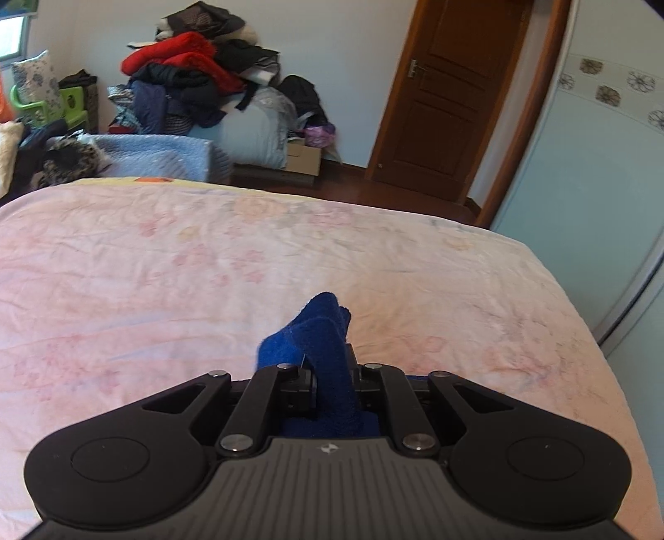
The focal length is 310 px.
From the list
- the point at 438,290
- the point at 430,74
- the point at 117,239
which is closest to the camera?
the point at 117,239

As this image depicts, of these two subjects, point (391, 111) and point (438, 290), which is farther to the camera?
point (391, 111)

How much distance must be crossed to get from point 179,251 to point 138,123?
129.5 centimetres

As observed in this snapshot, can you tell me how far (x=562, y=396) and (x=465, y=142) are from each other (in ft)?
7.715

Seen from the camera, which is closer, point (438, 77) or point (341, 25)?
point (341, 25)

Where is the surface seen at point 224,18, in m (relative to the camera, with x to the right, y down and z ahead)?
(-0.576, -1.406, 1.187)

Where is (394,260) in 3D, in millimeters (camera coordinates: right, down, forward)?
(104, -26, 492)

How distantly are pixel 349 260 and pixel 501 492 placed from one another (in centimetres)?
42.9

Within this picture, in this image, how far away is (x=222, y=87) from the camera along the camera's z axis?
1365mm

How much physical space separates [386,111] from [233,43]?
1.195 meters

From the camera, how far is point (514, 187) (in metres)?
1.182

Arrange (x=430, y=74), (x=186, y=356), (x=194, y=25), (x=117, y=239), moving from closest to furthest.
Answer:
1. (x=186, y=356)
2. (x=117, y=239)
3. (x=194, y=25)
4. (x=430, y=74)

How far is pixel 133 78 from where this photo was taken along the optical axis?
1.159 m

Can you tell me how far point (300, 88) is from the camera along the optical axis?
5.766 feet

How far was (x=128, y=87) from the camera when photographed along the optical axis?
1.155m

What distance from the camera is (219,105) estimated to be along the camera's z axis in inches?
56.56

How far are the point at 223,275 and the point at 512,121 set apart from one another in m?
2.452

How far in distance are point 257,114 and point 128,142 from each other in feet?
3.418

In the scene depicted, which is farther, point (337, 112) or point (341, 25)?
point (337, 112)

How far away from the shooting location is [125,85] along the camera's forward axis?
45.76 inches

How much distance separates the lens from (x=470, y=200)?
8.039 ft

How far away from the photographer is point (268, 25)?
1.572 metres

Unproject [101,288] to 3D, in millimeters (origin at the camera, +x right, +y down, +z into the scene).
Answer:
(-278, 15, 305)
